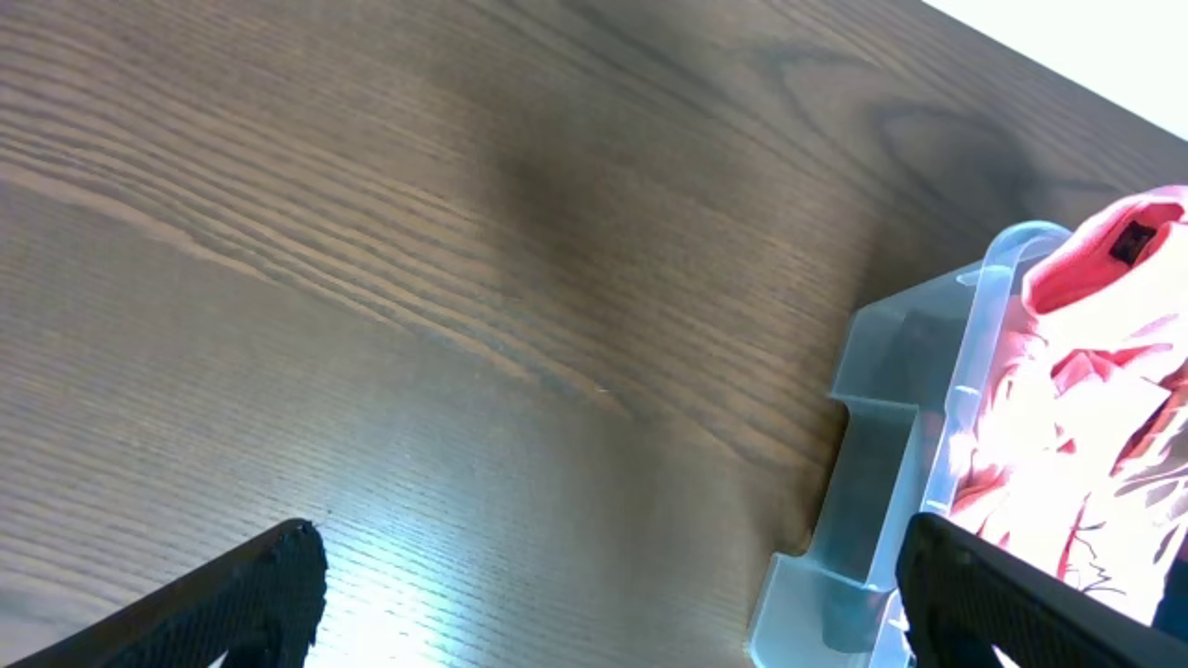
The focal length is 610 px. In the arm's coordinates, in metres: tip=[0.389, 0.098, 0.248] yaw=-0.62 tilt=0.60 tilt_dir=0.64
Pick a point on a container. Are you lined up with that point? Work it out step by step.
Container: pixel (921, 340)
Where the gripper would land if it went straight down: (499, 443)
Offset right in the picture ~ 0.217 m
Offset up in the picture ~ 0.059 m
Picture right, in the arm's axes = (cos(yaw), sin(yaw)) = (cos(-0.62), sin(-0.62)) = (0.814, -0.581)
Picture up, in the arm's axes = (-sin(yaw), cos(yaw)) = (0.581, 0.814)
Move = offset right * picture right + offset up * picture up = 0.217 * (0.814, -0.581) + 0.059 * (0.581, 0.814) = (0.211, -0.078) m
Target = tip + move = (0.389, 0.098) + (0.211, -0.078) = (0.600, 0.020) m
Distance to move = sqrt(0.211**2 + (-0.078)**2) = 0.225 m
Lined up (within 0.02 m)? 0.225 >= 0.02, so no
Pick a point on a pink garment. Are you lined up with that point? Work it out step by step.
Pink garment: pixel (1090, 349)
Where the gripper would land if it went straight down: (499, 443)
Offset right in the picture ~ 0.234 m
Offset up in the picture ~ 0.048 m
Picture right, in the arm's axes = (cos(yaw), sin(yaw)) = (cos(-0.62), sin(-0.62)) = (0.814, -0.581)
Picture up, in the arm's axes = (-sin(yaw), cos(yaw)) = (0.581, 0.814)
Move = offset right * picture right + offset up * picture up = 0.234 * (0.814, -0.581) + 0.048 * (0.581, 0.814) = (0.218, -0.097) m
Target = tip + move = (0.389, 0.098) + (0.218, -0.097) = (0.607, 0.001) m
Distance to move = sqrt(0.218**2 + (-0.097)**2) = 0.239 m
Lined up (within 0.02 m)? 0.239 >= 0.02, so no
